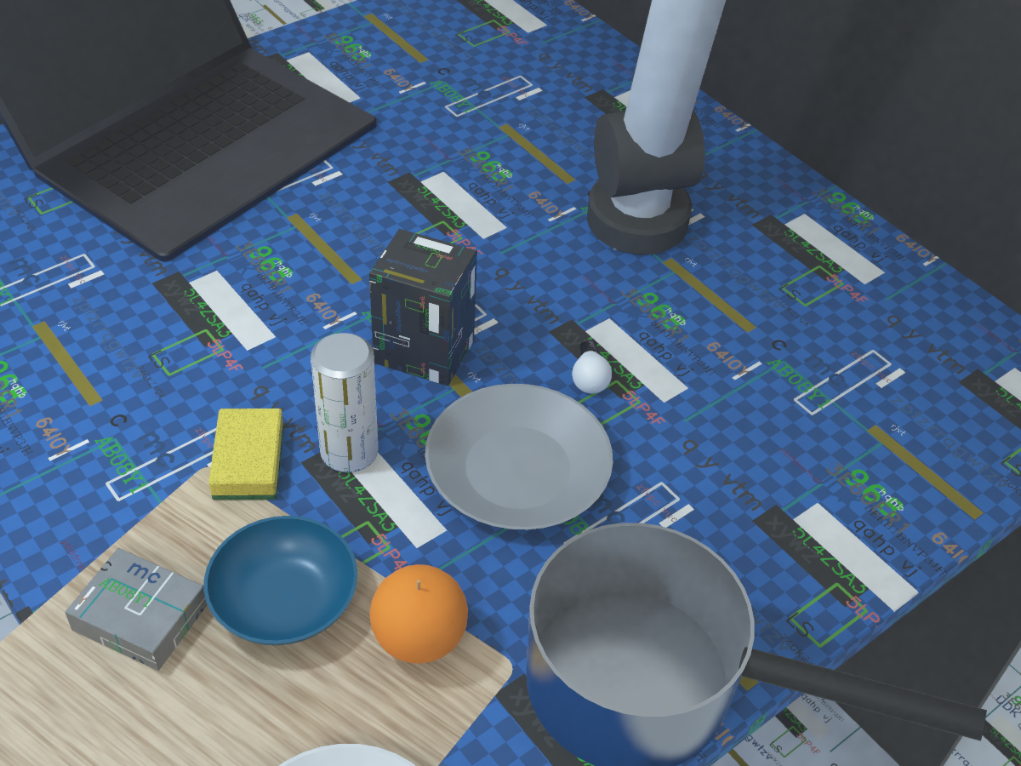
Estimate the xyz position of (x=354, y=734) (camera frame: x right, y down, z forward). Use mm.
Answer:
(-121, 272, 989)

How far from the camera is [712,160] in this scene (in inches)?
59.04

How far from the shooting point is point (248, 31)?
3125 mm

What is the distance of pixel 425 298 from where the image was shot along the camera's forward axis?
1.162 meters

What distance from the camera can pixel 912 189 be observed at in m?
1.389

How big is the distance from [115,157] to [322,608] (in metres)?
0.647

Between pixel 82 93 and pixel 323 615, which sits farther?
pixel 82 93

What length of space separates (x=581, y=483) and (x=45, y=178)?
2.311ft

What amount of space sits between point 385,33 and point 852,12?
60.6 cm

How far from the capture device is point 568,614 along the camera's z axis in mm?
1066

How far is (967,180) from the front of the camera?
52.10 inches

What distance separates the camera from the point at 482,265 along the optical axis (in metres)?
1.358

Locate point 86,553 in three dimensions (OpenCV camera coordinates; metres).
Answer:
(-0.362, 0.146, 1.090)

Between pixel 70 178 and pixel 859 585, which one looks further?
pixel 70 178

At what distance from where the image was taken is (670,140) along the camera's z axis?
1286mm

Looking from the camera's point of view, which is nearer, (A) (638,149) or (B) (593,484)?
(B) (593,484)

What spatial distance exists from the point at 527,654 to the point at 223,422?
0.359 m
